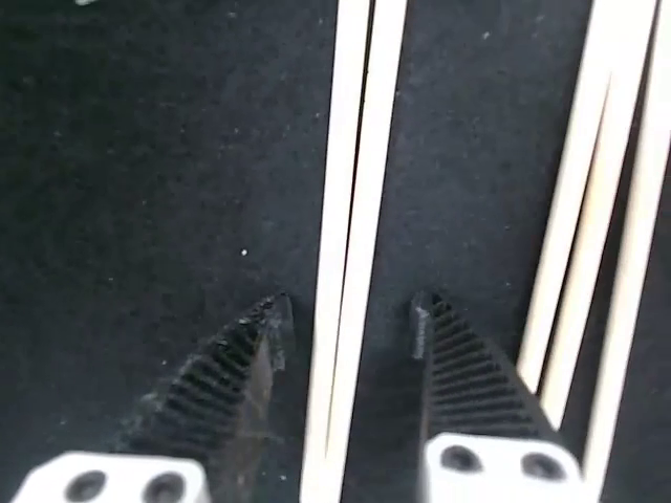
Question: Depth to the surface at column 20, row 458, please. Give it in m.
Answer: 0.135 m from the camera.

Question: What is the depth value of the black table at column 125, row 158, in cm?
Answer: Looks like 10.7 cm.

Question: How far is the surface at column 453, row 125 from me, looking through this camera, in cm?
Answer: It's 10.6 cm away.

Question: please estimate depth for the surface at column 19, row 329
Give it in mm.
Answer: Roughly 122 mm.

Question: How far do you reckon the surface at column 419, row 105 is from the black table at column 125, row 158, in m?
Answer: 0.067 m or so.

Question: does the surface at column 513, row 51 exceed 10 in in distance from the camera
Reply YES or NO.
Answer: NO

